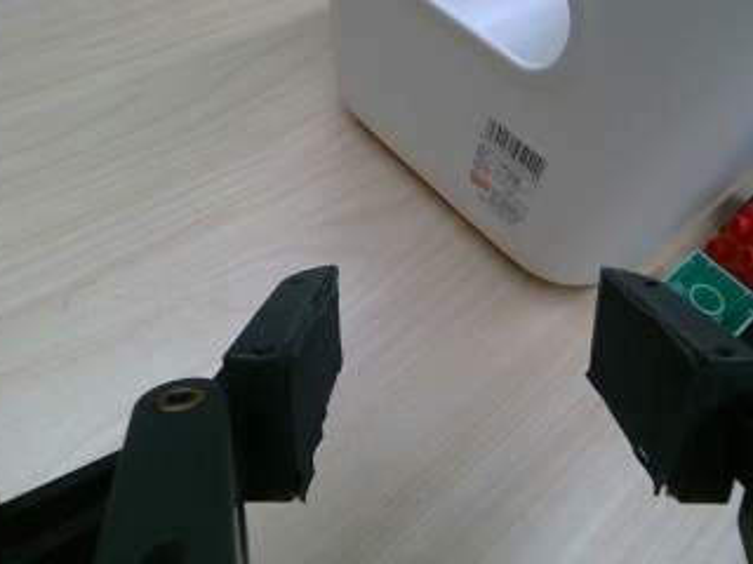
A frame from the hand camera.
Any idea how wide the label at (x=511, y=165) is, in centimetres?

It measures about 2.6 centimetres.

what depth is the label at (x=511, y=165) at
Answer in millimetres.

Estimated at 168 millimetres.

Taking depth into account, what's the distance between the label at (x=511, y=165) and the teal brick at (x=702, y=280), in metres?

0.093 metres or so.

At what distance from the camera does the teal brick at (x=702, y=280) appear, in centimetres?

Depth: 19.8 centimetres.

